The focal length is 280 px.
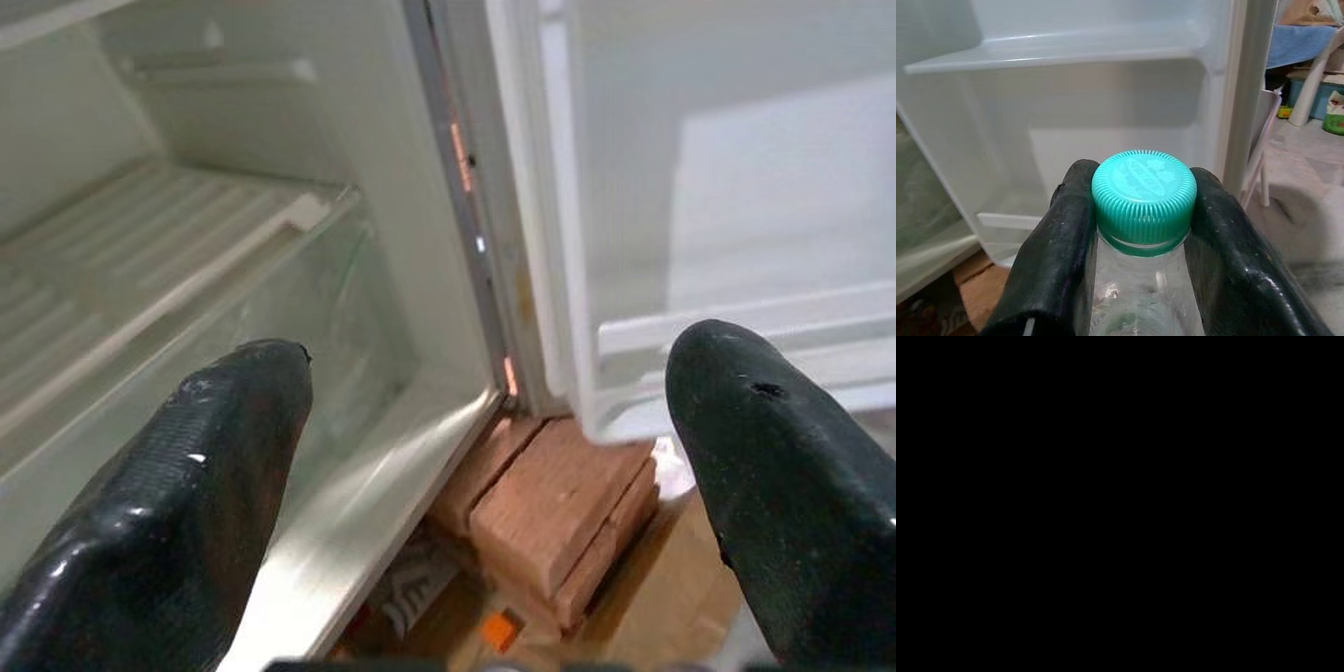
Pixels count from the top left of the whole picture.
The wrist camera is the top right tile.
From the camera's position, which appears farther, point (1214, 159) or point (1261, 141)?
point (1261, 141)

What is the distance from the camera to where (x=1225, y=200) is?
73mm

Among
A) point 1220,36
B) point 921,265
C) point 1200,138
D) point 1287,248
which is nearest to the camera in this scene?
point 1220,36

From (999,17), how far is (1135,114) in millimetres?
190

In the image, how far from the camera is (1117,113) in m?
0.356

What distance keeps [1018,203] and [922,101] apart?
0.222 metres

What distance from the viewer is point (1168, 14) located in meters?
0.275

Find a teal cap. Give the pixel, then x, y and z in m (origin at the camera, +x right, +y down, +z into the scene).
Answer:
(1144, 190), at (0.006, 0.007, 0.076)

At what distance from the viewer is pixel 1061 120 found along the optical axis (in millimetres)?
386

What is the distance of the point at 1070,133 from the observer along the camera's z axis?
1.302 ft

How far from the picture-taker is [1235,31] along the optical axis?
0.754 ft

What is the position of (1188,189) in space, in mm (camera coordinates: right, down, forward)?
(19, 7, 77)

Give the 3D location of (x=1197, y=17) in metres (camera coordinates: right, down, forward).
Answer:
(0.071, -0.135, 0.257)

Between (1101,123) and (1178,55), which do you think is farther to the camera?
(1101,123)

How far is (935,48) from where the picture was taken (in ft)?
1.110

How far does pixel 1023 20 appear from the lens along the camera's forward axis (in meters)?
0.311

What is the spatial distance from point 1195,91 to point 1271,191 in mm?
856
